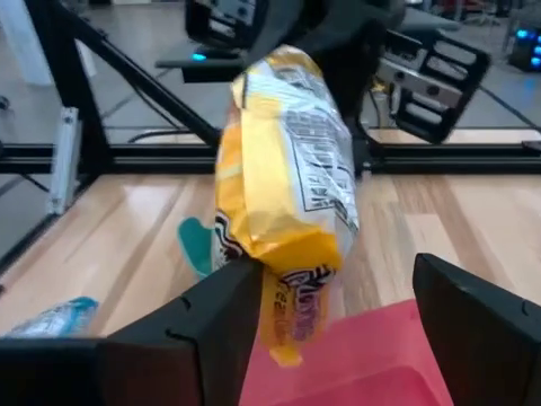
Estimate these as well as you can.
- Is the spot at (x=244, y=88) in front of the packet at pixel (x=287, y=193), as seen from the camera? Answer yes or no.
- no
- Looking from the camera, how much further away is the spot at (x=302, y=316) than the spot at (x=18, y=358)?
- Close to 7.6 centimetres.
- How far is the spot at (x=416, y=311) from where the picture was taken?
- Somewhere near 26.2 centimetres.
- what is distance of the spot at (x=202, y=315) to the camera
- Estimated at 6.8 centimetres.
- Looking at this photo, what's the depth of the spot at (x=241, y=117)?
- Somewhere near 12.2 centimetres.
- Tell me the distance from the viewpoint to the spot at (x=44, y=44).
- Somewhere near 50.0 centimetres.
